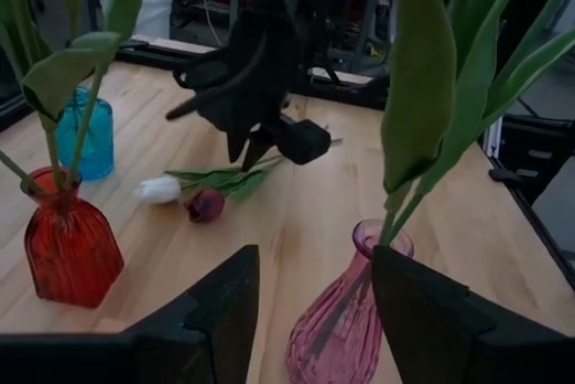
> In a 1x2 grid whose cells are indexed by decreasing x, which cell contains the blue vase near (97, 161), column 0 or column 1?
column 1
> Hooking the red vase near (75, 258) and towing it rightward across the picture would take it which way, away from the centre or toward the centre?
toward the centre
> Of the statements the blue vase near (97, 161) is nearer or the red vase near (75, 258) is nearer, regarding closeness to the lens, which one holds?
the red vase is nearer
